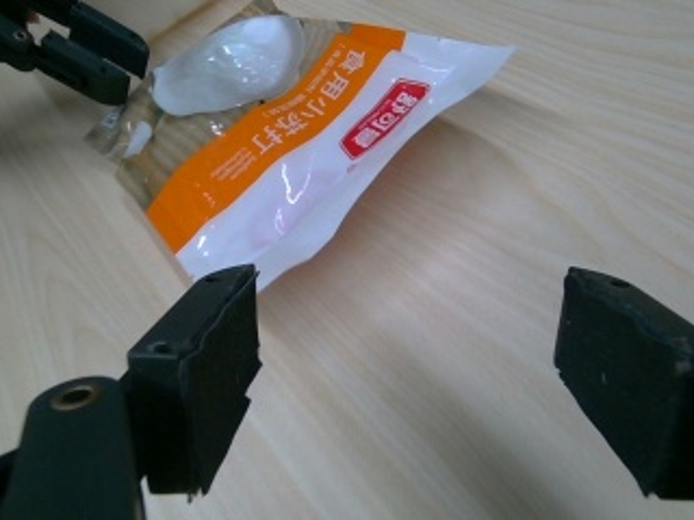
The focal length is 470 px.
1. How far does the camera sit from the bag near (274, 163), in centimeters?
21.1
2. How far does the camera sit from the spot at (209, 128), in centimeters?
22.9
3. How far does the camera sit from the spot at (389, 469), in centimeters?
14.9
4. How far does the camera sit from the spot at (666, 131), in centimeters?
19.0
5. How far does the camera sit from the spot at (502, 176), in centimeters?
19.9
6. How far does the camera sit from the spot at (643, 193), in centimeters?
17.8
